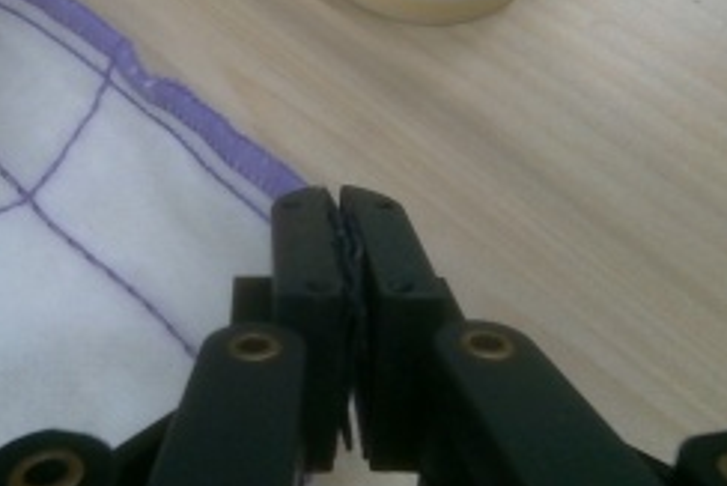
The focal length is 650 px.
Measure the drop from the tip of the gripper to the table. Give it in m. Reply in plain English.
I'd estimate 0.036m.

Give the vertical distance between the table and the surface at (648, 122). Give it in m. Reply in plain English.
It's 0.000m up.

